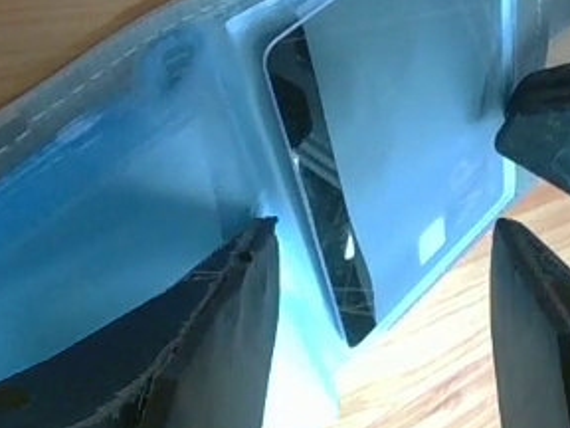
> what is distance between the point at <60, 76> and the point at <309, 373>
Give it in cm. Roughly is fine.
Approx. 9 centimetres.
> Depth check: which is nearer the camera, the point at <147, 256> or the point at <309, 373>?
The point at <147, 256>.
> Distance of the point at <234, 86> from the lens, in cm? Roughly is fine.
Approx. 13 centimetres.
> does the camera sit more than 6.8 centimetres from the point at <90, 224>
Yes.
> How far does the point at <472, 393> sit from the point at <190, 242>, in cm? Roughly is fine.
Approx. 15 centimetres.
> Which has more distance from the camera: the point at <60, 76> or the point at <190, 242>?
The point at <190, 242>.
